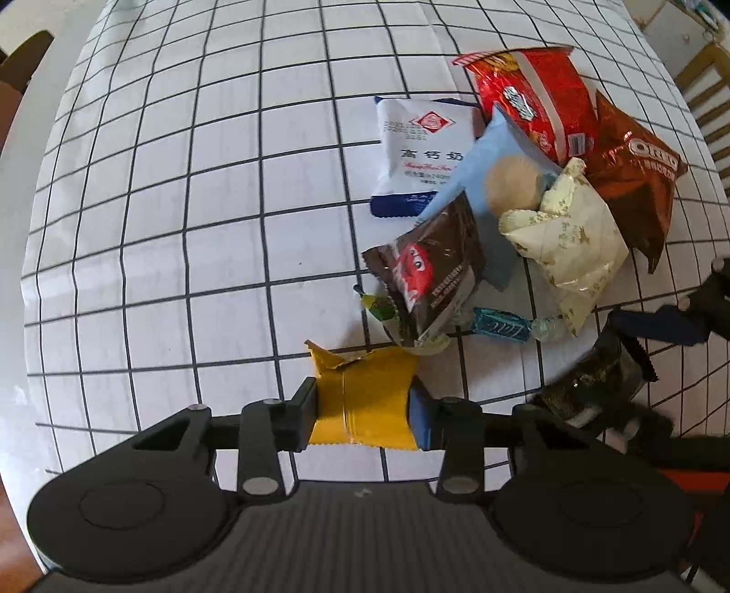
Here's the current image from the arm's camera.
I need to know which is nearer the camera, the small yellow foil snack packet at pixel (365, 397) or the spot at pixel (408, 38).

I'd say the small yellow foil snack packet at pixel (365, 397).

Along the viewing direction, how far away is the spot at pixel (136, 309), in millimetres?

Around 170 millimetres.

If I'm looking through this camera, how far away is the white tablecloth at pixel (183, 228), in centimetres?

17.5 centimetres from the camera.

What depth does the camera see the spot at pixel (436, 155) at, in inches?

Maybe 6.5 inches.

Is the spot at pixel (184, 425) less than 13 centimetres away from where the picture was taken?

Yes.

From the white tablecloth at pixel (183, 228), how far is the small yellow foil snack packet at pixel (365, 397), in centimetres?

Roughly 13.9 centimetres.

